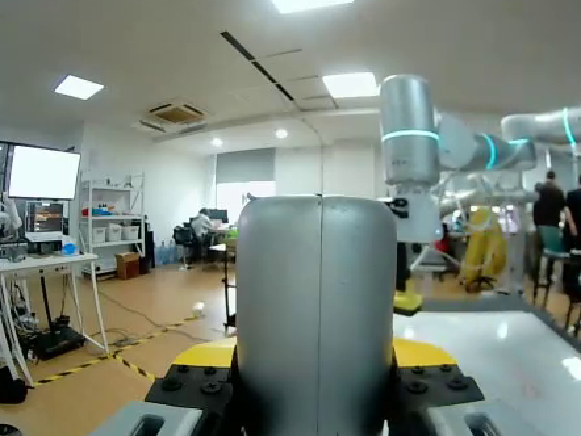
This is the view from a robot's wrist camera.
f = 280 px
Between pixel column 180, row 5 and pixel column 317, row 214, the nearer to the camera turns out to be pixel column 317, row 214.
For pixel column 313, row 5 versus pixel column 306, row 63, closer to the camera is pixel column 313, row 5.
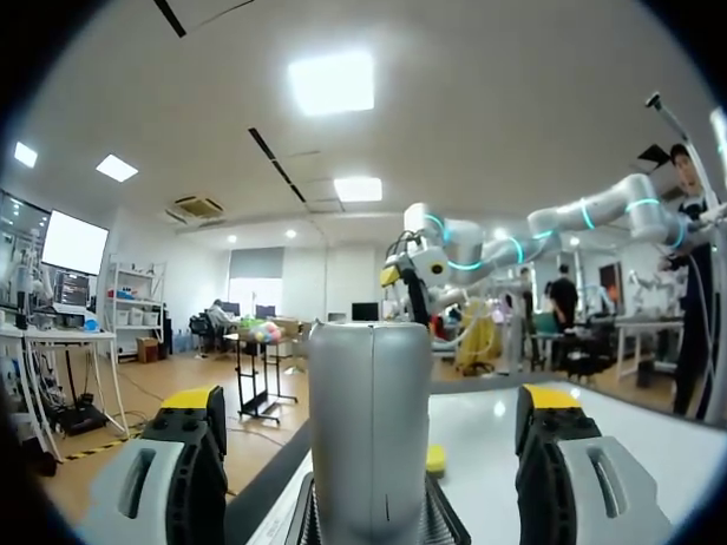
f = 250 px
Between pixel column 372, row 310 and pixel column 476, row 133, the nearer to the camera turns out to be pixel column 476, row 133.
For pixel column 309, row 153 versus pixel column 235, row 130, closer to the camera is pixel column 235, row 130.
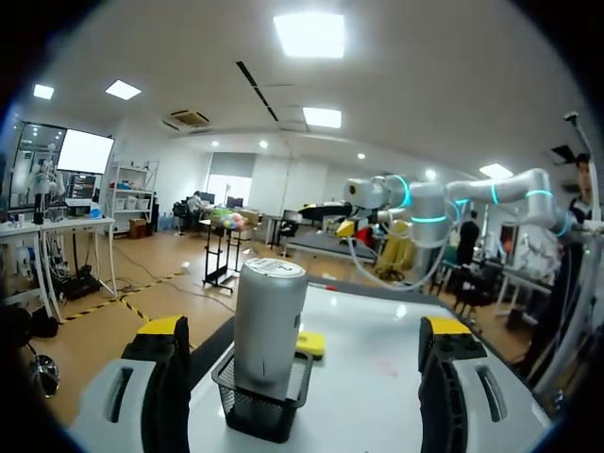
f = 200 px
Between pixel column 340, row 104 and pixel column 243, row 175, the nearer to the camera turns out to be pixel column 340, row 104.
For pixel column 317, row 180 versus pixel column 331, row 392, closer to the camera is pixel column 331, row 392.
